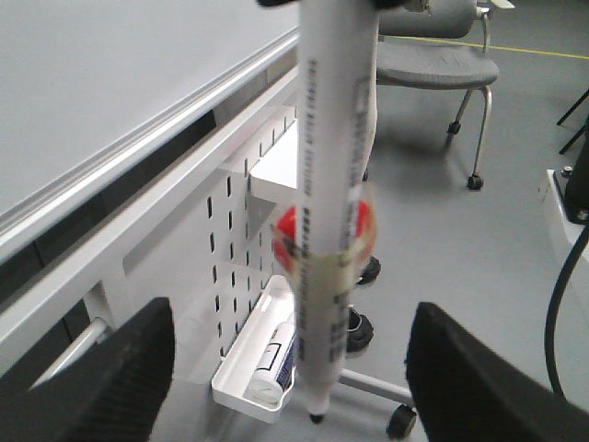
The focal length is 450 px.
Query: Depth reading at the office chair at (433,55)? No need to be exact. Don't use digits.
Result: Sixty-seven inches.
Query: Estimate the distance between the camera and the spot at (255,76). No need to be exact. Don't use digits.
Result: Eighteen inches.
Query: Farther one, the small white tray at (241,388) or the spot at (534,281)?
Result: The spot at (534,281).
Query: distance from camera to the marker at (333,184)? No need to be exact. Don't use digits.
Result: Four inches.
